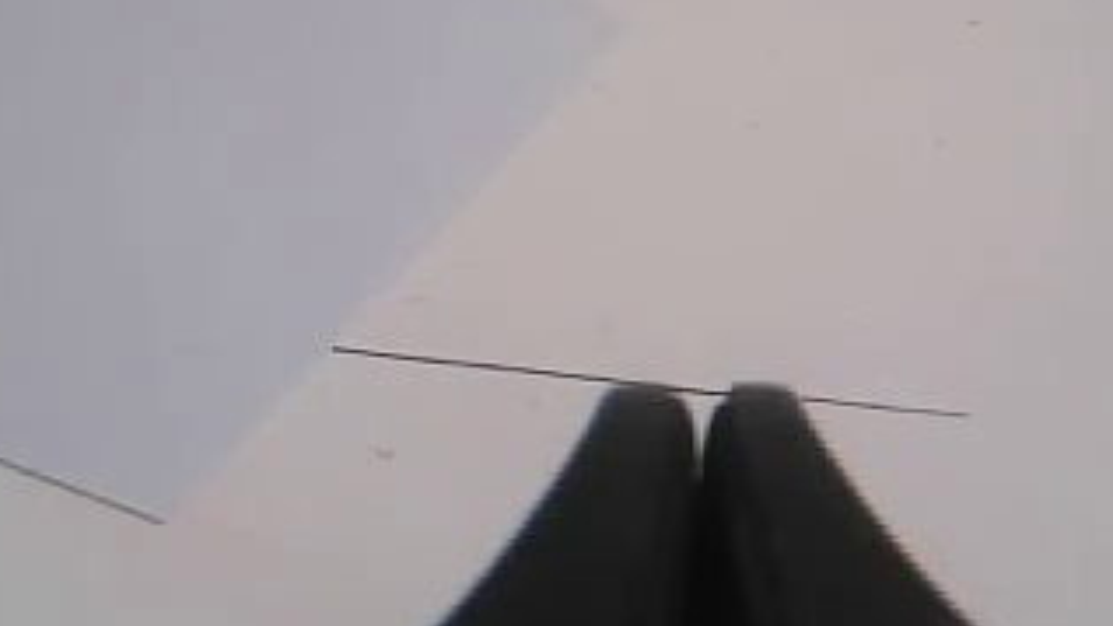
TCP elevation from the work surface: 0.163 m.
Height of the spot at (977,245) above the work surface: 0.000 m.
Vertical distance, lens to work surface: 0.259 m.
